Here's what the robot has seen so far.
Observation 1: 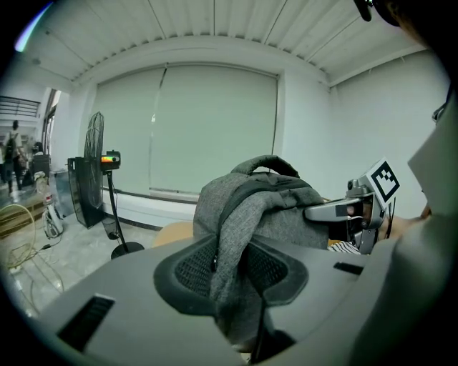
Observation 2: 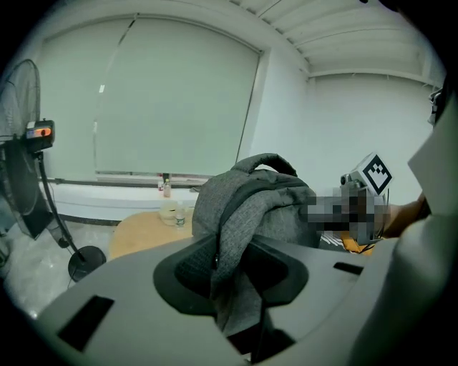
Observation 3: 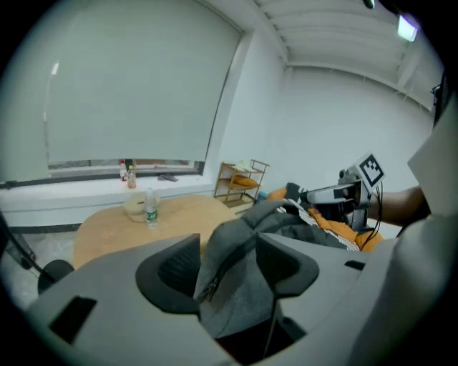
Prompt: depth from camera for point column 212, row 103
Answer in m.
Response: 1.32 metres

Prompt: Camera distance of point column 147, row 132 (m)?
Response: 0.96 metres

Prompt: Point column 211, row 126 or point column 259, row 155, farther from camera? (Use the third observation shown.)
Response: point column 259, row 155

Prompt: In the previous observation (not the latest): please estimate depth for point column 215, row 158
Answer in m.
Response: 1.60 metres

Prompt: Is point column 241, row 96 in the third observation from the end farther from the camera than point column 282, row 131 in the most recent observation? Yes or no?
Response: no

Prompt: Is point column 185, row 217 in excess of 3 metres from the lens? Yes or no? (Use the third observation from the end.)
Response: no

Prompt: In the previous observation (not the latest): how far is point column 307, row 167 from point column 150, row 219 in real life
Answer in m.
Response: 2.64 metres

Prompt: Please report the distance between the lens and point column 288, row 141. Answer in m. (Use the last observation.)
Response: 2.01 metres

